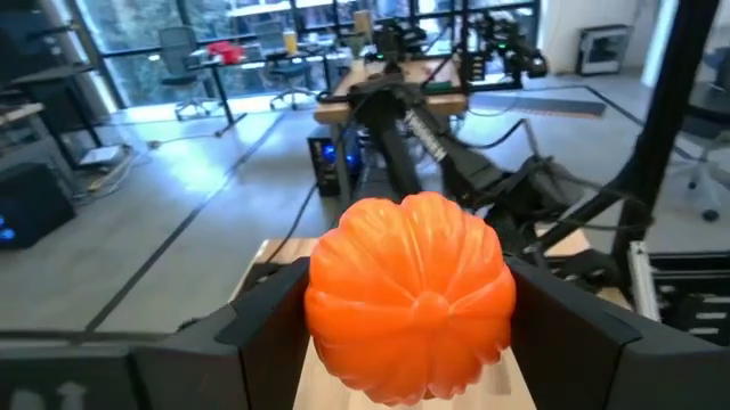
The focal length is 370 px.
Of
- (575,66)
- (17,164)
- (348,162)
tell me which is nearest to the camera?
(348,162)

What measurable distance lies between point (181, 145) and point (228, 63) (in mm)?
1151

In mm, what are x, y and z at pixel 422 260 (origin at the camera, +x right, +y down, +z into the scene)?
(12, 11, 80)

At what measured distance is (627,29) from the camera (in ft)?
14.521

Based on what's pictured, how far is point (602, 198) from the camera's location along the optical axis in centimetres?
60.8

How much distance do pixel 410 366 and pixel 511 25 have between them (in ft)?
6.563

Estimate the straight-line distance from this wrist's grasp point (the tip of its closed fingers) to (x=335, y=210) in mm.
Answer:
2670

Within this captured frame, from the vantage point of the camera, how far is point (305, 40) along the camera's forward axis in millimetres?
4326

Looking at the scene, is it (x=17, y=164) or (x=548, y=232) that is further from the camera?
(x=17, y=164)

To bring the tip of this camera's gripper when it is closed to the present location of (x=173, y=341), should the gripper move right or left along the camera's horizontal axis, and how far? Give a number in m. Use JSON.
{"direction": "left", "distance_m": 0.043}

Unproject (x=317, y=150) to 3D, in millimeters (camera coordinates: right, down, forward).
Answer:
(-375, -429, 2728)

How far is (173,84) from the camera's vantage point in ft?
15.528

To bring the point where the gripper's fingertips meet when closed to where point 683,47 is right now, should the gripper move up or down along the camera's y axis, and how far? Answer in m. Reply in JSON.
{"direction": "up", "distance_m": 0.229}

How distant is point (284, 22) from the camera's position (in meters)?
4.415

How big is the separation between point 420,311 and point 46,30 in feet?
17.428

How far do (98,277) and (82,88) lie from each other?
10.754ft

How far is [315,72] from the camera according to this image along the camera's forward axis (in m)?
4.802

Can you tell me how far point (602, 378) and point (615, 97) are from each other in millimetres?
5017

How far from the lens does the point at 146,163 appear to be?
412.6 centimetres

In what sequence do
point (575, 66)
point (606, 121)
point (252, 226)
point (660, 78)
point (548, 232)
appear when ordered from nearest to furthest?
point (660, 78) < point (548, 232) < point (252, 226) < point (606, 121) < point (575, 66)

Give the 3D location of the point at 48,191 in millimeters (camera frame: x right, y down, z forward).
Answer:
(-2657, -143, 3033)

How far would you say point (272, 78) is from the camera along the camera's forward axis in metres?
4.883

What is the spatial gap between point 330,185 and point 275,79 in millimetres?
2774

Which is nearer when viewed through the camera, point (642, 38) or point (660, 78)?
point (660, 78)

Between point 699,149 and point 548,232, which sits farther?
point 699,149

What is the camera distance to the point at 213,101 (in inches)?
201.45

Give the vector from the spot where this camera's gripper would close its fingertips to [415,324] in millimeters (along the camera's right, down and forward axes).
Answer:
(-1, 4, -35)
